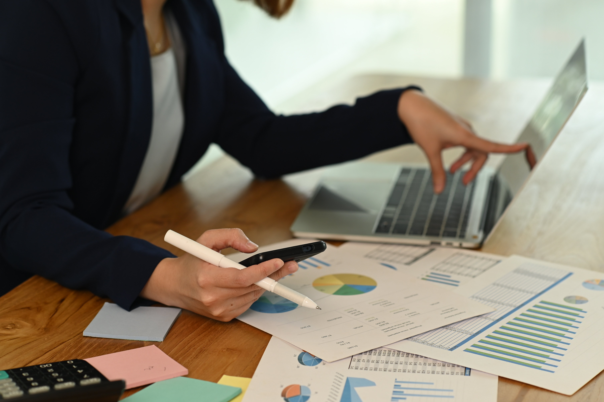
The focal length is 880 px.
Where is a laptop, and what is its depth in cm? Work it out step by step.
Pixel: (414, 195)
Edges: (298, 236), (586, 89)
Apparent span = √((586 − 298)² + (236 − 89)²) = 323 px
Actual span ≈ 34.2 cm
Depth = focal length × actual span ÷ apparent span = 880 × 34.2 ÷ 323 = 93.2 cm
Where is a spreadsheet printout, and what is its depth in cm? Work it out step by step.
Pixel: (355, 306)
Edges: (239, 317), (491, 308)
Apparent span = √((491 − 239)² + (317 − 308)²) = 252 px
Actual span ≈ 21.5 cm
Depth = focal length × actual span ÷ apparent span = 880 × 21.5 ÷ 252 = 75.1 cm
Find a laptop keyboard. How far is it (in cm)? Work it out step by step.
Pixel: (427, 205)
Edges: (383, 210), (470, 202)
Apparent span = √((470 − 383)² + (210 − 202)²) = 87 px
Actual span ≈ 9.3 cm
Depth = focal length × actual span ÷ apparent span = 880 × 9.3 ÷ 87 = 94.1 cm
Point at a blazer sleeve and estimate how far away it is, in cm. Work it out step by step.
Pixel: (306, 131)
Edges: (221, 131), (406, 129)
Apparent span = √((406 − 221)² + (131 − 129)²) = 185 px
Actual span ≈ 22.0 cm
Depth = focal length × actual span ÷ apparent span = 880 × 22.0 ÷ 185 = 104.6 cm
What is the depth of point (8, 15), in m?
0.82
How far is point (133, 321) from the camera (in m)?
0.75
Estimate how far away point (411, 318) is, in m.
0.74
